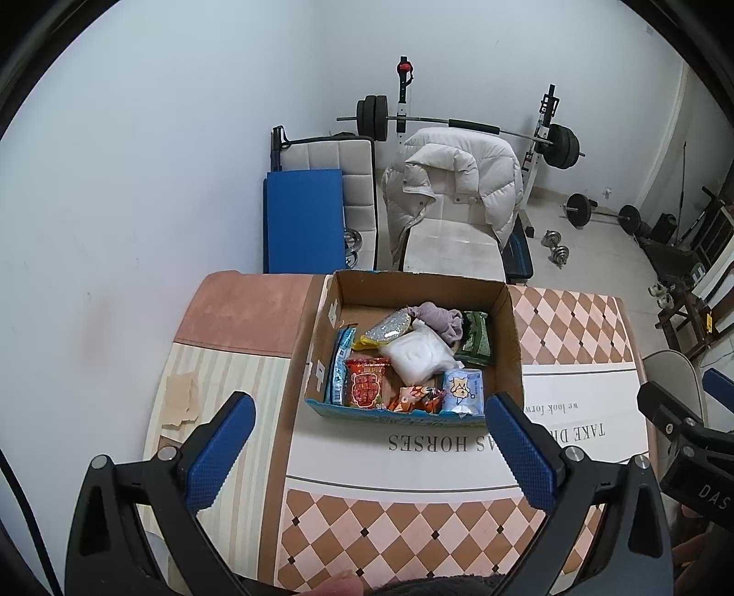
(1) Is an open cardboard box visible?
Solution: yes
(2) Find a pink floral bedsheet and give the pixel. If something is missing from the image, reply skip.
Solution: skip
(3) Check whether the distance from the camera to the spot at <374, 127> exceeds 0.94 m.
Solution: yes
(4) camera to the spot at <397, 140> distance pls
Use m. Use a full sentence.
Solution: The spot at <397, 140> sits 1.729 m from the camera.
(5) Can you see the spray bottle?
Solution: no
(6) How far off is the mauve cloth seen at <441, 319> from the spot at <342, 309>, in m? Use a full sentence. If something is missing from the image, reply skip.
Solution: Going straight from the spot at <342, 309> to the mauve cloth seen at <441, 319> covers 0.207 m.
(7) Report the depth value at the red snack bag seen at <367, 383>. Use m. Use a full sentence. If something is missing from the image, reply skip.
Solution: From the lens, the red snack bag seen at <367, 383> is about 0.468 m away.
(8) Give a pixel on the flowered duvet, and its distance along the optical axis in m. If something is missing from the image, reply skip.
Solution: skip
